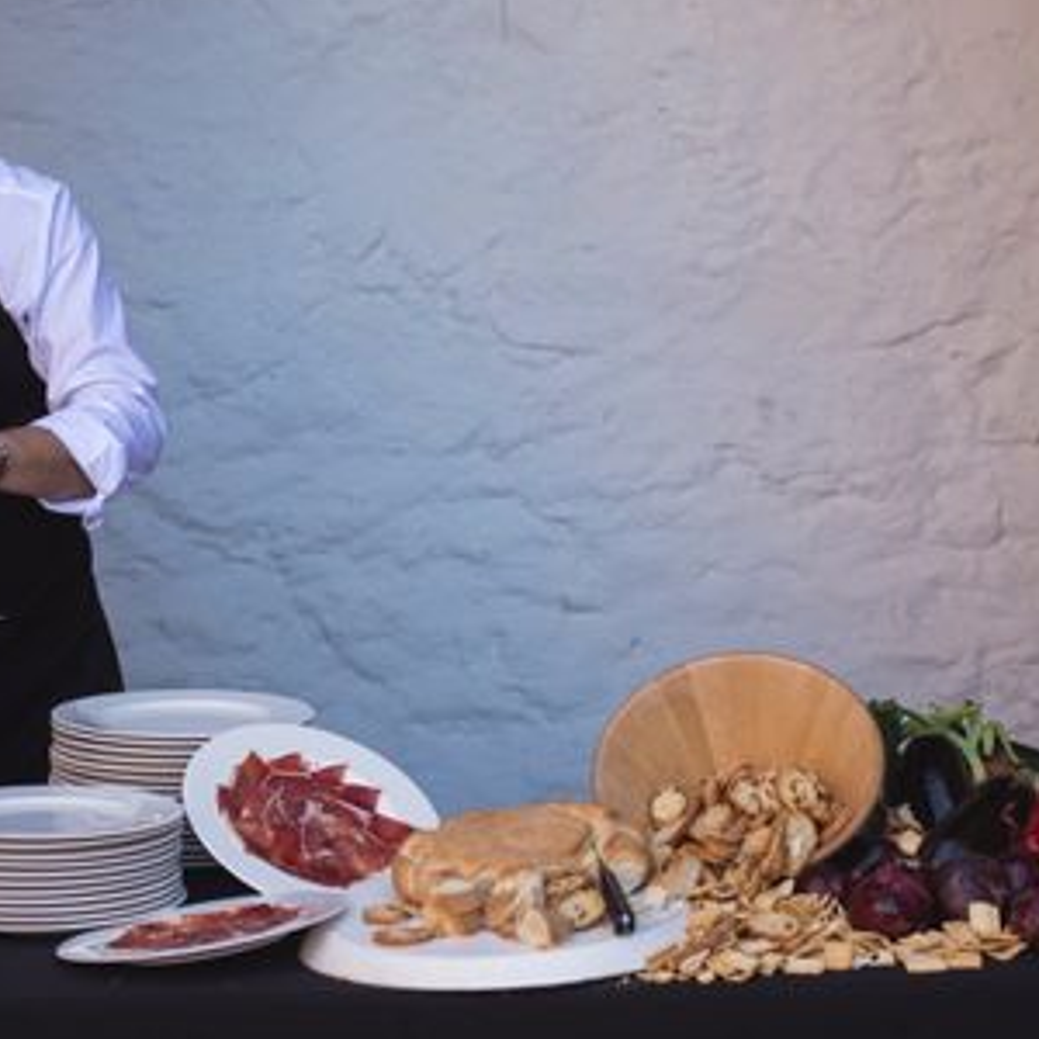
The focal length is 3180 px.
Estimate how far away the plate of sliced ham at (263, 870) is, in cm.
404.7
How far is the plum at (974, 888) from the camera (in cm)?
387.3
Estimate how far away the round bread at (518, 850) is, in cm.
383.6
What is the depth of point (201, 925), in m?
3.74
